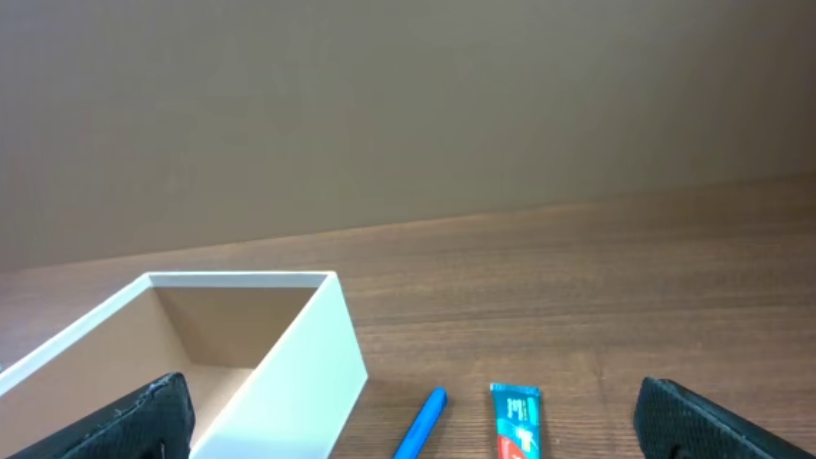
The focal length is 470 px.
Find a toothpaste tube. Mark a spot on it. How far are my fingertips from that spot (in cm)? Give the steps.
Where the fingertips would meet: at (425, 397), depth ≈ 9.5 cm
Toothpaste tube: at (518, 432), depth ≈ 28.7 cm
Ahead = object depth - fingertip depth = 28.7 - 9.5 = 19.2 cm
Right of the fingertips ≈ 5.7 cm
Down from the fingertips ≈ 9.3 cm
Straight-line distance = √(ahead² + right² + down²) = √(19.2² + 5.7² + 9.3²) = 22.1 cm
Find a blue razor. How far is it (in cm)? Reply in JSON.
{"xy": [418, 436], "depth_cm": 29.8}
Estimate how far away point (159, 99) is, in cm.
59.3
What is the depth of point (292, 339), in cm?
27.5
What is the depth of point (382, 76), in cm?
55.4
